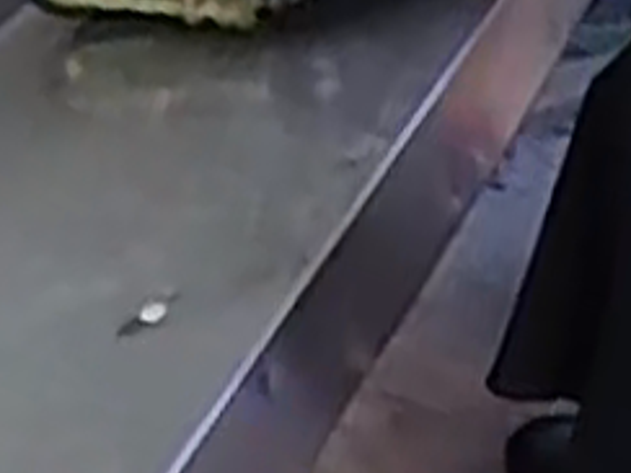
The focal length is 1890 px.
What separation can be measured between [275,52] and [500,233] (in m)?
0.938

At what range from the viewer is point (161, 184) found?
70.4cm

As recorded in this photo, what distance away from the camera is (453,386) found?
1620 mm

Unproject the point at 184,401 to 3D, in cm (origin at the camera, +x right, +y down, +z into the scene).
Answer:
(-3.9, 4.9, 56.4)

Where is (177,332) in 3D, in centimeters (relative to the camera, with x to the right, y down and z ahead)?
(-4.4, 3.1, 60.7)

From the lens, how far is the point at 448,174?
73.1 centimetres

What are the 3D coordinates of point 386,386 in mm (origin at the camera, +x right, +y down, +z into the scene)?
(62, 130, 1643)

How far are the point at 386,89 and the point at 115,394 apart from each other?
262 mm

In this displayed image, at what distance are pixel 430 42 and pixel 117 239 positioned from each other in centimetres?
19.5

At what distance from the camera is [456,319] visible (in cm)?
167.4

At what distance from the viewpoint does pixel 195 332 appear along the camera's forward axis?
603 mm

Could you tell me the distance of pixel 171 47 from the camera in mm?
810

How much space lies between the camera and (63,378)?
1.981 feet

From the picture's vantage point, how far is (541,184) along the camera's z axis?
1.763 m

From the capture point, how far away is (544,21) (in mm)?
852
